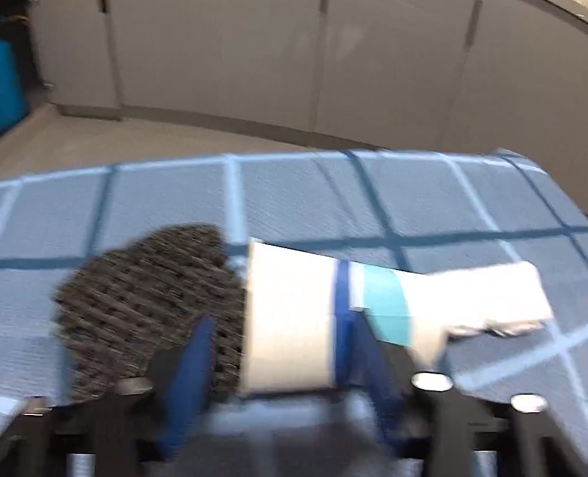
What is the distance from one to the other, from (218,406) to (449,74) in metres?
1.068

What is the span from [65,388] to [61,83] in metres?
1.658

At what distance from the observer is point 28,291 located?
183 mm

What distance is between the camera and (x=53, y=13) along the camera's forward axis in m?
0.968

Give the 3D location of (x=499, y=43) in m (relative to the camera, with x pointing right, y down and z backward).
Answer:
(0.611, -0.566, -0.764)

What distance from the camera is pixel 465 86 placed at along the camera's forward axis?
2.948ft

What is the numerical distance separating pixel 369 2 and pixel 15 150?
1585mm

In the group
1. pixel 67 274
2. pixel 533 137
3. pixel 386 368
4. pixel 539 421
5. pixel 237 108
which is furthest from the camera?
pixel 237 108

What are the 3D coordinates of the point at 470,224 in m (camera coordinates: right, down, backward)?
(0.147, -0.011, -0.262)

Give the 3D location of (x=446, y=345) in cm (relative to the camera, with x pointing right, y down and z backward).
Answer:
(9.2, 6.4, -18.7)

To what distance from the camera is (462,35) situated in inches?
31.10

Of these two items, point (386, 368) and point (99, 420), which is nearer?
point (99, 420)

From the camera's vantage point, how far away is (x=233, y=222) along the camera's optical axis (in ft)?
0.780

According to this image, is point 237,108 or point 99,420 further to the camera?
point 237,108

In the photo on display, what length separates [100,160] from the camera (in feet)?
3.748

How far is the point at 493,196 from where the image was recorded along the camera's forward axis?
0.295 m

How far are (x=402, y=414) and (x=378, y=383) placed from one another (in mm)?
14

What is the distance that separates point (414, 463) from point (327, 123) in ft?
3.656

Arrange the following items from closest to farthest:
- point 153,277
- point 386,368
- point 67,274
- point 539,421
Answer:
point 539,421, point 386,368, point 153,277, point 67,274

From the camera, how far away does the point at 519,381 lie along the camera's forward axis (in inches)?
6.71

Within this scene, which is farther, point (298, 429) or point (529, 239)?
point (529, 239)

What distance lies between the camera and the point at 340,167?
0.951 ft

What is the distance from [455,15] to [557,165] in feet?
2.109
